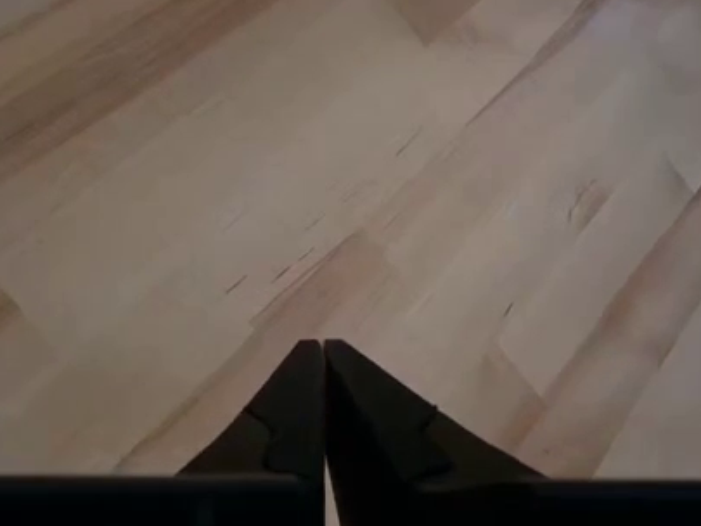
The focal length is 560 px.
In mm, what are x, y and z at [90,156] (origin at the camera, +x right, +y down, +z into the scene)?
(-110, -45, 225)

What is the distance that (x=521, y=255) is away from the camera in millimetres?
324

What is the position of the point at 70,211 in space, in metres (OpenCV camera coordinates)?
(-0.115, -0.021, 0.217)

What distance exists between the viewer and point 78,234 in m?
0.218

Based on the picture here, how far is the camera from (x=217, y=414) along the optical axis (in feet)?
0.759

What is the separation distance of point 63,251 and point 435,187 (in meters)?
0.187

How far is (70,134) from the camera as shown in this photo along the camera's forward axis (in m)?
0.222

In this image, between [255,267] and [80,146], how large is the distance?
0.091m

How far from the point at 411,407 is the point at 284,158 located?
0.206 meters

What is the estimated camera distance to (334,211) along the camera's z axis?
274 millimetres

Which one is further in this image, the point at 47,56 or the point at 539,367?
the point at 539,367

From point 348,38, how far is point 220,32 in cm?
6.9

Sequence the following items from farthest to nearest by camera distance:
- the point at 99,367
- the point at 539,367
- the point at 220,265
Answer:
1. the point at 539,367
2. the point at 220,265
3. the point at 99,367

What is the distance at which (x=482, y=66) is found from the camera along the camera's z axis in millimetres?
335

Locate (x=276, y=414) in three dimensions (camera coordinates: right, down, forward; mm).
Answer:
(-10, 20, 72)

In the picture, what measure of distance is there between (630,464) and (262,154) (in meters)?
0.266

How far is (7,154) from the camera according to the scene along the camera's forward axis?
0.688 feet

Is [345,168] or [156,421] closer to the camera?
[156,421]

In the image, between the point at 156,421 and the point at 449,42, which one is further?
the point at 449,42

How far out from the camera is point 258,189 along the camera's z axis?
0.847 ft

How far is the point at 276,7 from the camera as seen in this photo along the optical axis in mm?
279

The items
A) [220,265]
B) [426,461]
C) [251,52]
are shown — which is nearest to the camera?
[426,461]

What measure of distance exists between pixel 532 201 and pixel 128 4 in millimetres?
236
